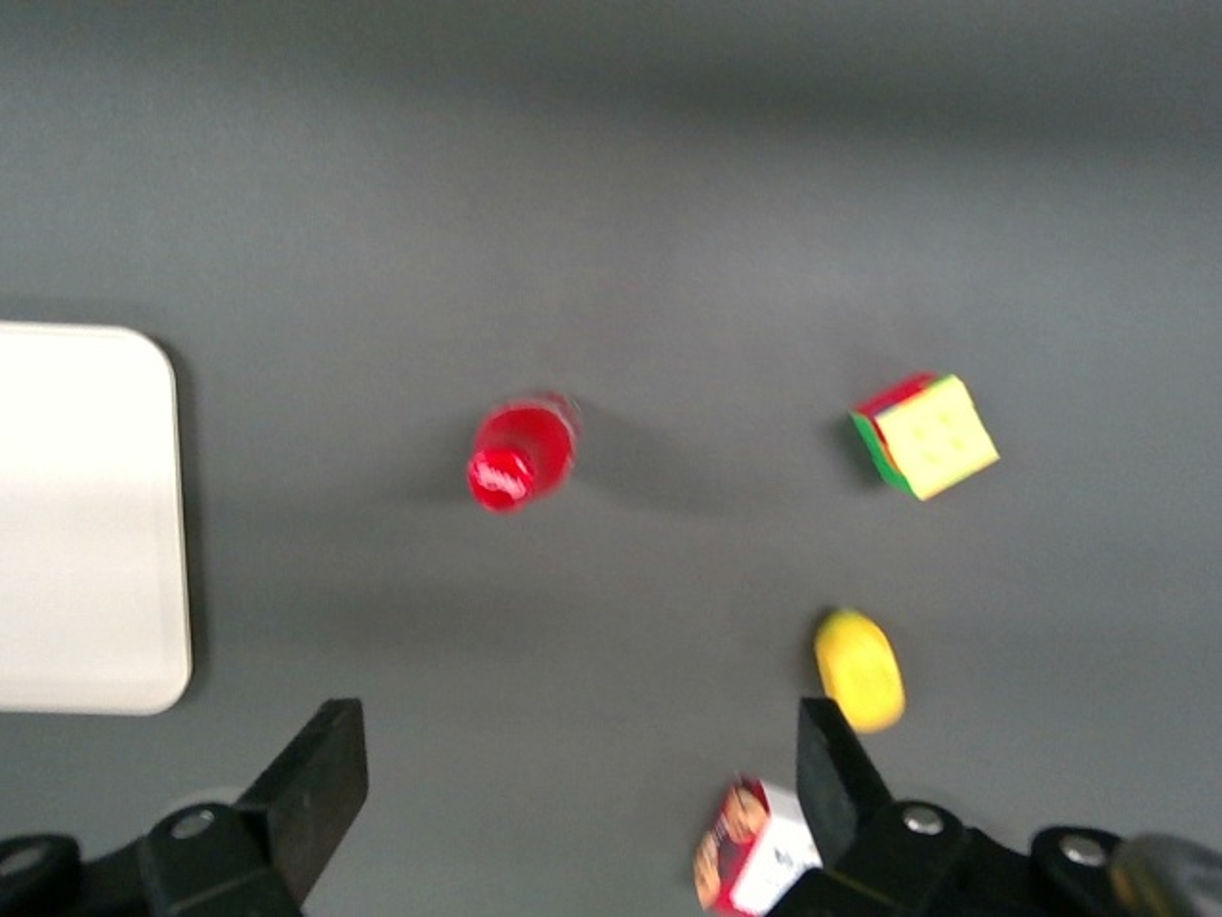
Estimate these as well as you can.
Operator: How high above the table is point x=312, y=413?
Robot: 0.0 inches
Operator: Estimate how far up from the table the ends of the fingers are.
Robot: 13.9 inches
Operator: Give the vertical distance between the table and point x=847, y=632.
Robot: 1.3 inches
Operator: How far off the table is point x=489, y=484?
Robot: 7.2 inches
